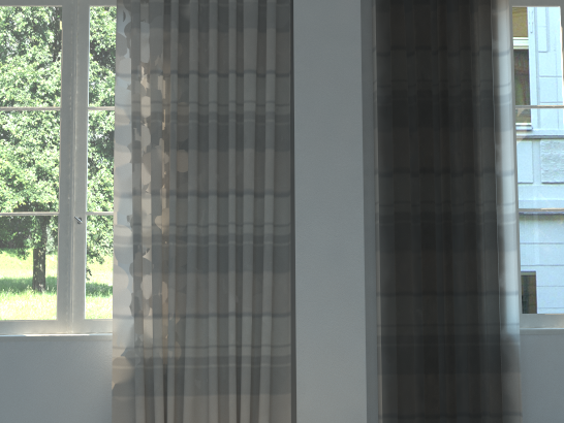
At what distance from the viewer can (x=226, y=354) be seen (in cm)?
496

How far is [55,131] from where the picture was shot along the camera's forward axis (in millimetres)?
5342

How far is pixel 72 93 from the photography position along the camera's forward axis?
5.35 metres

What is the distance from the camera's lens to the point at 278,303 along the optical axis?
4.99m

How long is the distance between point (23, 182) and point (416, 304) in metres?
2.32

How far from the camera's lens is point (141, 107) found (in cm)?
514

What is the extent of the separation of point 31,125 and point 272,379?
2.00 m

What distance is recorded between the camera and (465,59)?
5.07m

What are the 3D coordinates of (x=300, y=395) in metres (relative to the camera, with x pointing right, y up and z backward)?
(0.10, -0.98, -4.85)

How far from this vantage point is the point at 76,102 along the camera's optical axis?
17.6 ft

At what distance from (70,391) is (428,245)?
2093 mm

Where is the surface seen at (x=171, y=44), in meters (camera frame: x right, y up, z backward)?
(-0.61, 0.92, -5.19)

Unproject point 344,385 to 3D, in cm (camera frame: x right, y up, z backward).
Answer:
(33, -93, -485)

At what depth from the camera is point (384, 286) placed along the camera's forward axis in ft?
16.5

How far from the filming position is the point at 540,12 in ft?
17.5

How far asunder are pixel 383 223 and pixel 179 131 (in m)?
1.25

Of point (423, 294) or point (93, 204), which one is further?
point (93, 204)

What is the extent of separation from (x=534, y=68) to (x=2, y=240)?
10.5 feet

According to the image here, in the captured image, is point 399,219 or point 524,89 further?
point 524,89

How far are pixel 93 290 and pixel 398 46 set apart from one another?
2176 mm
